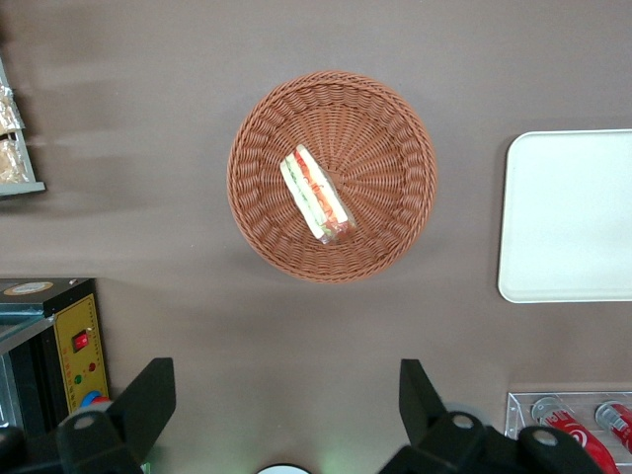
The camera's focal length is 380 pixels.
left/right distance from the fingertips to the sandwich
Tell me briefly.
Roughly 0.4 inches to the right.
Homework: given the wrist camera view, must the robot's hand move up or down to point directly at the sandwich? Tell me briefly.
Looks like up.
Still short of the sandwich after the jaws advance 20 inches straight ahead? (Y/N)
N.
